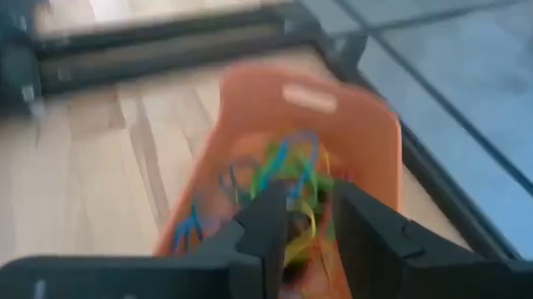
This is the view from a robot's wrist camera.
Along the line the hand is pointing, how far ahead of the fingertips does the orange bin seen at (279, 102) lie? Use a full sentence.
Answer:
Looking down the gripper's axis, the fingertips are behind the orange bin seen at (279, 102) by 185 millimeters.
